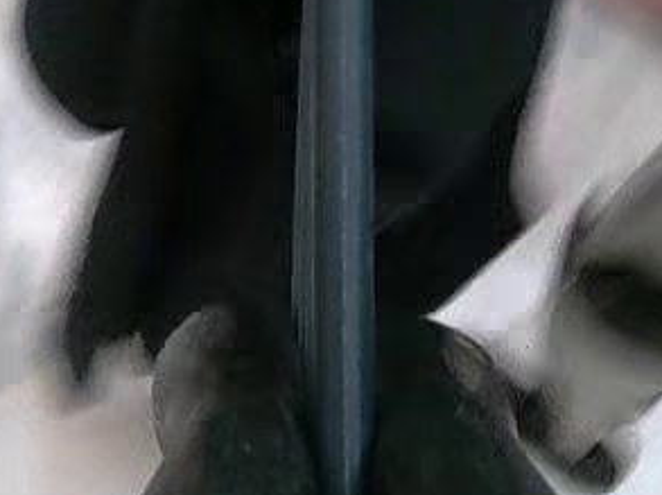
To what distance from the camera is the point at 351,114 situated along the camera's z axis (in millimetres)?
88

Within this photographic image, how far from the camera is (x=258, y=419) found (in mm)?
72

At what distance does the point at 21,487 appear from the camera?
0.754 meters

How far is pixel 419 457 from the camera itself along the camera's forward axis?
6.5 cm

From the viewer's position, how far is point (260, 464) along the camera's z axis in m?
0.066

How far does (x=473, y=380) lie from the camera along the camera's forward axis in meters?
0.077

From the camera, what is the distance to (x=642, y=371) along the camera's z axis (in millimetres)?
451

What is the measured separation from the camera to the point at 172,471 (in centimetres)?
6.7

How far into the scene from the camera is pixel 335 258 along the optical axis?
0.080 meters
